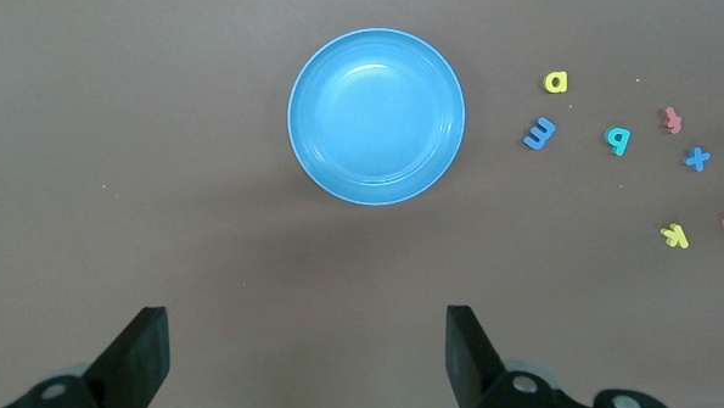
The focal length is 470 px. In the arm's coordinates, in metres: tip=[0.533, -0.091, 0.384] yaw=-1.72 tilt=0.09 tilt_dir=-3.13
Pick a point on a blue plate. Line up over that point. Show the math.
Blue plate: pixel (376, 102)
Where the gripper would land: (324, 133)
Offset right in the picture ≈ 0.061 m
Offset up in the picture ≈ 0.033 m
Picture right, in the arm's axes = (cos(yaw), sin(yaw)) = (cos(-1.72), sin(-1.72)) = (-0.149, -0.989)
Picture up, in the arm's axes = (-sin(yaw), cos(yaw)) = (0.989, -0.149)
Move = offset right × picture right + offset up × picture up = 0.061 × (-0.149, -0.989) + 0.033 × (0.989, -0.149) = (0.024, -0.065) m
New position = tip + move = (0.533, -0.091) + (0.024, -0.065) = (0.557, -0.156) m
Length of the move = √(0.024² + (-0.065)²) = 0.069 m
Lined up before the move (within 0.02 m)? 0.069 ≥ 0.02, so no
